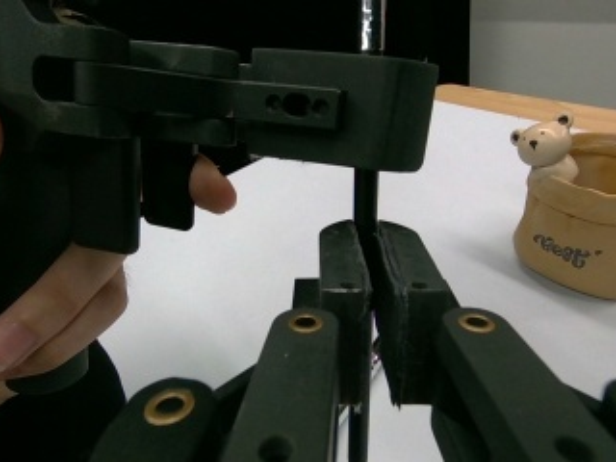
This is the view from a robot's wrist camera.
### distance camera the point at column 359, row 160
Tell me briefly.
7.9 cm.

### What depth does the camera see the point at column 482, row 64 at? Tell me briefly.
It's roughly 150.2 cm from the lens.

### please estimate depth for the point at column 8, row 226
Tell me briefly.
About 10.6 cm.

### Checking: how far is the point at column 399, row 79 from my camera right now? Tell me briefly.
7.4 cm, roughly.

### Report the depth value at the point at column 403, row 135. Tell me briefly.
7.7 cm or so.

### how far the point at column 403, row 135 from the point at column 8, row 226
Tell me briefly.
It's about 9.7 cm.

